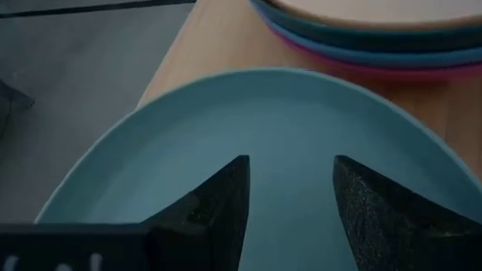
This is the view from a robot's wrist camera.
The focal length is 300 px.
Which way is the blue plate at 473,35, left or right of the gripper jaws?
Right
What's the distance to the blue plate at 473,35 from the camera position?
117 mm
